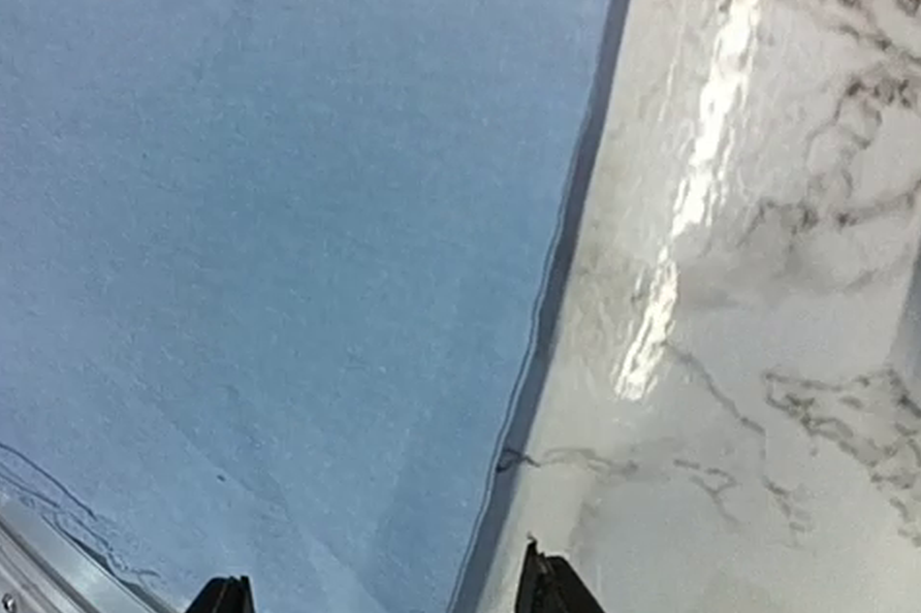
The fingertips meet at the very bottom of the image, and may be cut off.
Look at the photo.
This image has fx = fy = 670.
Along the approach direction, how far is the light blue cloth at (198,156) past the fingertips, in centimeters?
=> 11.3 cm.
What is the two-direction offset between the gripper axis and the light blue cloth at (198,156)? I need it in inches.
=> 1.8 in to the left / 1.5 in up.
